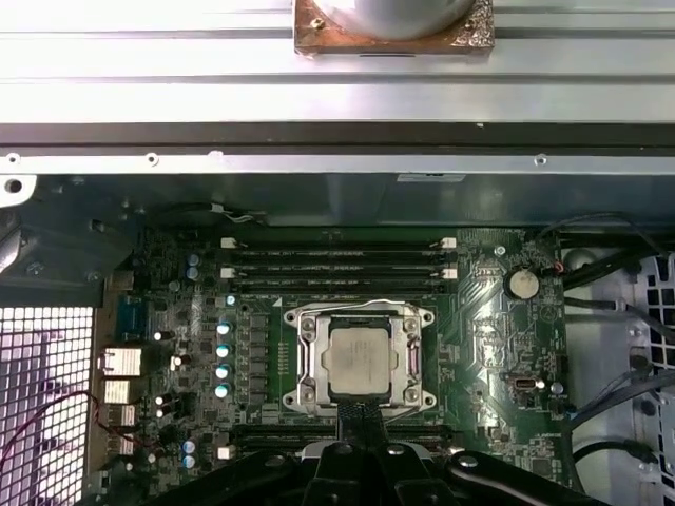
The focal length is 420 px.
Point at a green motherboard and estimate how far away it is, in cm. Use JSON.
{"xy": [496, 348], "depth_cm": 28.6}
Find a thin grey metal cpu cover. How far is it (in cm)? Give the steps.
Position in the image: (304, 364)
Endpoints: (298, 356), (420, 358)
Apparent size = sqrt((420 - 298)**2 + (358 - 356)**2) = 122 px
Physical size ~ 8.2 cm
Depth = focal length * physical size / apparent size = 420 * 8.2 / 122 = 28.2 cm
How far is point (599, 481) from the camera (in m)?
0.29
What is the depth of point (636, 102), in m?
0.32
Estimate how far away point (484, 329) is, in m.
0.29
